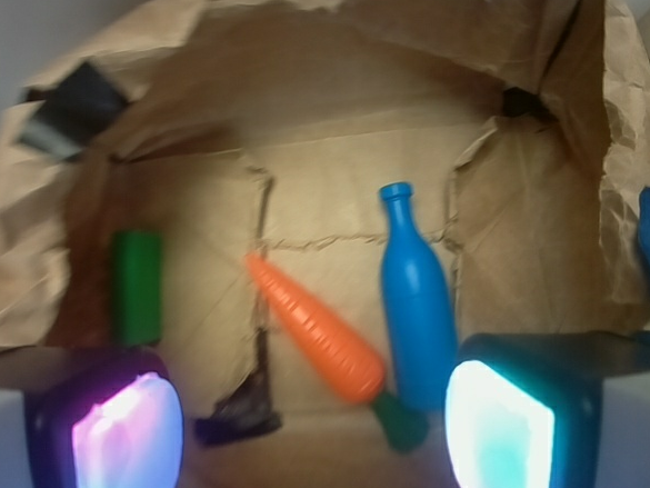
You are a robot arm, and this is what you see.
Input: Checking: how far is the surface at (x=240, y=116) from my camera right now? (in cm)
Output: Roughly 21.5 cm
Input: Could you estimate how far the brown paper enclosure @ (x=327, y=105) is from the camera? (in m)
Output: Roughly 0.216 m
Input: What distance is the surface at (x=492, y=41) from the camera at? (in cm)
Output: Roughly 15.0 cm
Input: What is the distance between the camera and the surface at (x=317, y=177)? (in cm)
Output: Roughly 21.6 cm
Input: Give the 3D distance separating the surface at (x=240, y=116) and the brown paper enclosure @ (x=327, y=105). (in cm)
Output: Roughly 5.2 cm
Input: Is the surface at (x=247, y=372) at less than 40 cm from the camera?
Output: Yes
